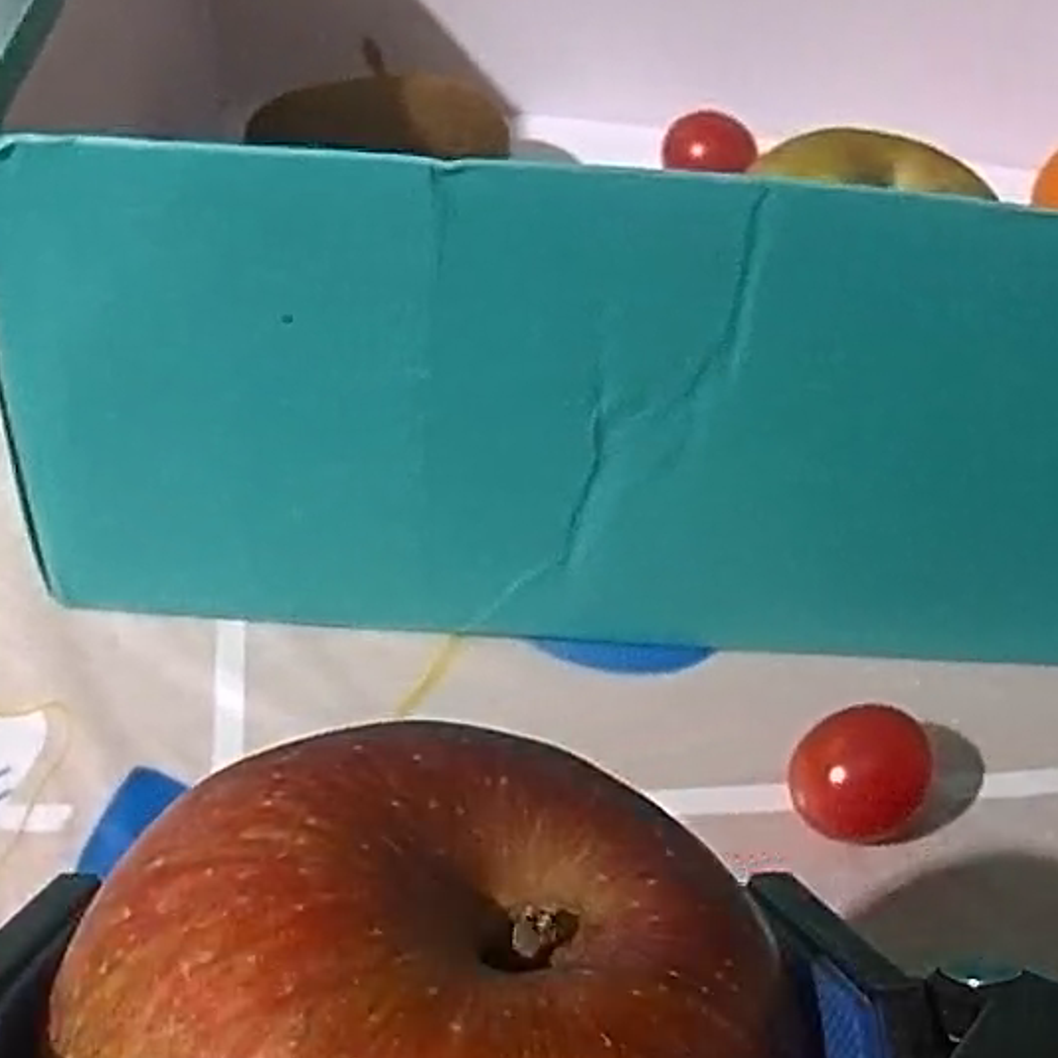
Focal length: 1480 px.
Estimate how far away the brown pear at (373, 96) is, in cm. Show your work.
Physical size ≈ 5.8 cm
Opposite edges: (289, 90), (508, 108)
Apparent size = √((508 − 289)² + (108 − 90)²) = 220 px
Depth = focal length × physical size / apparent size = 1480 × 5.8 / 220 = 39.0 cm
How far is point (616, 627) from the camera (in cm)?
28.8
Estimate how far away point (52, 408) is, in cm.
25.7
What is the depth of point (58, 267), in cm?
23.5
